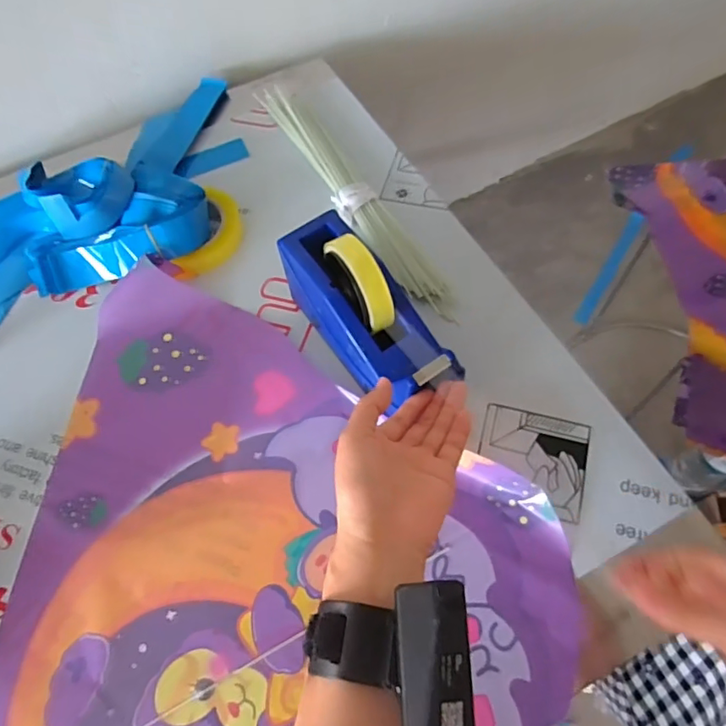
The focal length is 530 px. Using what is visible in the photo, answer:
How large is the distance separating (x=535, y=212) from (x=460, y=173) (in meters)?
0.197

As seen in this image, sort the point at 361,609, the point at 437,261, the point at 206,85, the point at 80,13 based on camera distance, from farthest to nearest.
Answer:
the point at 206,85 > the point at 80,13 > the point at 437,261 > the point at 361,609

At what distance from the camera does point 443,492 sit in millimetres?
347

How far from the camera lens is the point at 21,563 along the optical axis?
18.37 inches

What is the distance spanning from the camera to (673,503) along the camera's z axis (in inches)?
17.68

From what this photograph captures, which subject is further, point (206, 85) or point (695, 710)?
point (206, 85)

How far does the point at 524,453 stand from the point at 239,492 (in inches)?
10.15

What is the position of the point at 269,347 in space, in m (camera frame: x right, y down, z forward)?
(-0.095, -0.016, 0.541)

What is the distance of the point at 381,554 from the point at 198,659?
23.0 centimetres

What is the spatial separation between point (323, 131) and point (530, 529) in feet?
1.729

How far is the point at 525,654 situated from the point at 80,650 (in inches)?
13.85

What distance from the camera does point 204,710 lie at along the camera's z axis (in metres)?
0.404

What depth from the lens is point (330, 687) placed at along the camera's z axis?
260 millimetres

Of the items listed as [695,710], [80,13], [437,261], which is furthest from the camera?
[80,13]

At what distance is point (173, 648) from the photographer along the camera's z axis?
428 millimetres

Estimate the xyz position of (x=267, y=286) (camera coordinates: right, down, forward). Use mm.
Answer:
(-104, -84, 586)

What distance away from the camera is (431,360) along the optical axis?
16.19 inches

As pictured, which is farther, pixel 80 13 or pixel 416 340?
pixel 80 13

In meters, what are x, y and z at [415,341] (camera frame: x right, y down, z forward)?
(0.041, -0.017, 0.423)

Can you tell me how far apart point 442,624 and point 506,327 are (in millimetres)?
344

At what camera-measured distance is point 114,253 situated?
0.580 m

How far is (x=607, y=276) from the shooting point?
1124 mm

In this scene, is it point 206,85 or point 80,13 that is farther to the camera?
point 206,85
